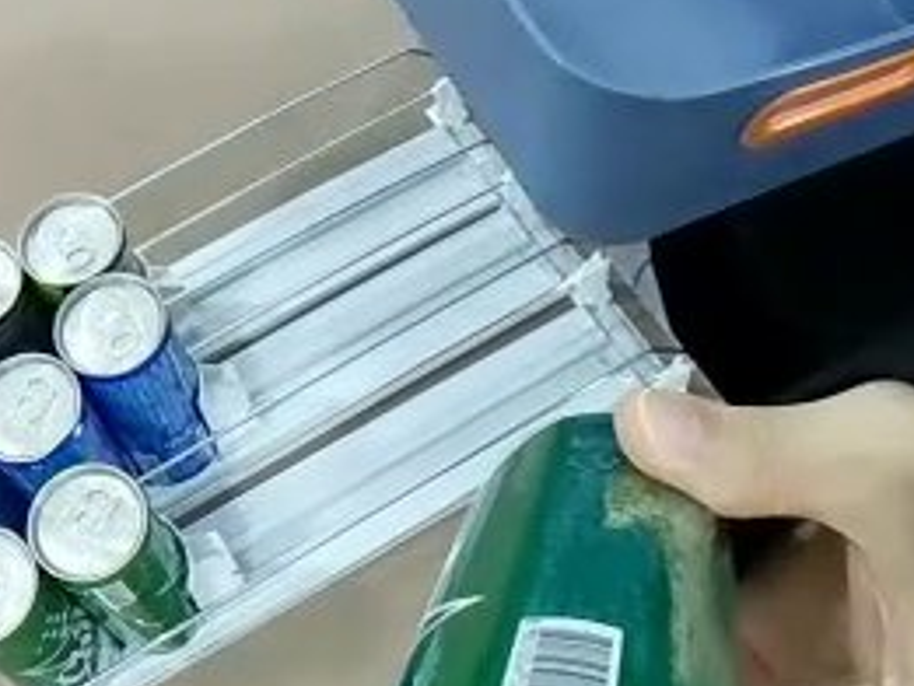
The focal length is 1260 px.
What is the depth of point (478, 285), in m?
0.697
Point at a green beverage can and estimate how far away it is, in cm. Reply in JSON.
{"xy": [106, 547], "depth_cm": 50.1}
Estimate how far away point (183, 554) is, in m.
0.572
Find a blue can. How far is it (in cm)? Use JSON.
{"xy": [117, 337], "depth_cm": 53.5}
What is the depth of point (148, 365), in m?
0.537
